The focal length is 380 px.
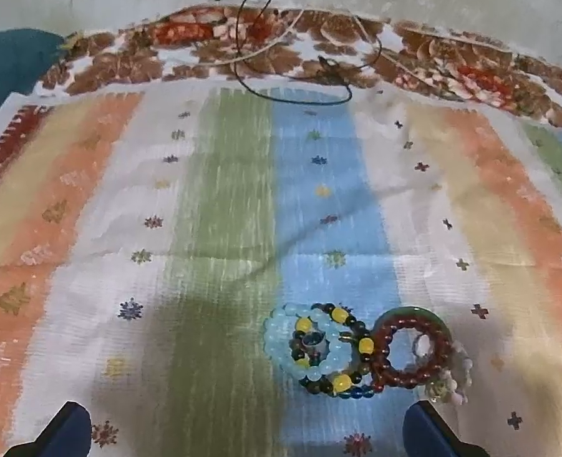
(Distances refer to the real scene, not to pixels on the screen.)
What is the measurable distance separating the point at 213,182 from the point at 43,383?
11.37 inches

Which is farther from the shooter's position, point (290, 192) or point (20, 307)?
point (290, 192)

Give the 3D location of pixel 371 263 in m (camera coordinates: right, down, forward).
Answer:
(0.089, 0.032, 0.369)

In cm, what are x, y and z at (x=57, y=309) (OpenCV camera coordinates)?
(-20.5, 6.8, 30.5)

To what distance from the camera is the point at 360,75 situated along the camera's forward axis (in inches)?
27.90

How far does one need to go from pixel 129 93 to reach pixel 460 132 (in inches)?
22.78

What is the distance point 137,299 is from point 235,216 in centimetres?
13.9

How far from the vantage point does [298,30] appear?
2.671 ft

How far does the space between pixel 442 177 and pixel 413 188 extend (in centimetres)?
6.4

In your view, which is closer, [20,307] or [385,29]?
[20,307]

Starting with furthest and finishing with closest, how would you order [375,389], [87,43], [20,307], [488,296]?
[87,43] > [488,296] > [20,307] > [375,389]

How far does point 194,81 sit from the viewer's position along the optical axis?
0.661m

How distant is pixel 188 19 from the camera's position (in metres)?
0.809

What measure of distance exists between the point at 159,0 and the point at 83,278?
776 millimetres

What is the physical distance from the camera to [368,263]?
36.8cm

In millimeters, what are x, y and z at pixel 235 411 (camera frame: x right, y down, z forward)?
(-32, 132, 254)

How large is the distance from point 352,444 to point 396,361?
0.083 meters

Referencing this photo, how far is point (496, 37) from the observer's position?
842 mm

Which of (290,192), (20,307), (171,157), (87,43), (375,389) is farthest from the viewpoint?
(87,43)

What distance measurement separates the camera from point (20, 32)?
25.94 inches

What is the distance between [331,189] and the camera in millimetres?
452

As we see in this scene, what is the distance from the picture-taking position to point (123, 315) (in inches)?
12.12

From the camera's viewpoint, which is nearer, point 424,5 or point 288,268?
point 288,268
